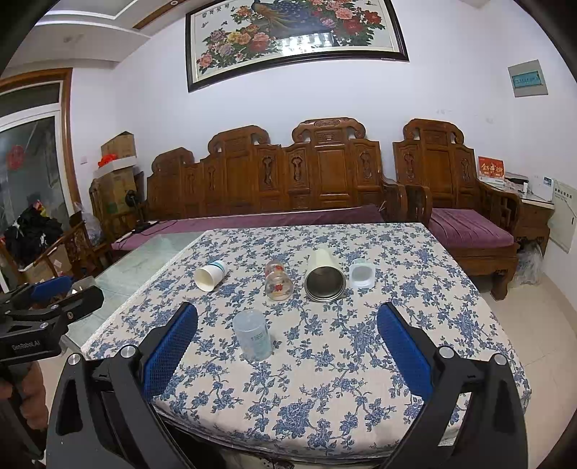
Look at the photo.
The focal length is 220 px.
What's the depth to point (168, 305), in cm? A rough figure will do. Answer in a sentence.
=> Relative to the camera, point (168, 305) sits at a depth of 52 cm.
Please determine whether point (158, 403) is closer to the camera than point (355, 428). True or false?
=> False
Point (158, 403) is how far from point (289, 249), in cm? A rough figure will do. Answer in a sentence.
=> A string stretched from point (289, 249) to point (158, 403) would measure 60 cm.
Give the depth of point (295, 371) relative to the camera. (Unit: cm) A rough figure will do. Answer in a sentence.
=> Point (295, 371) appears at a camera distance of 33 cm.
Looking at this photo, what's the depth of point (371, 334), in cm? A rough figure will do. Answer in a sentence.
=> The depth of point (371, 334) is 37 cm.
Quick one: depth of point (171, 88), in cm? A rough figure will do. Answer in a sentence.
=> The scene depth at point (171, 88) is 149 cm.
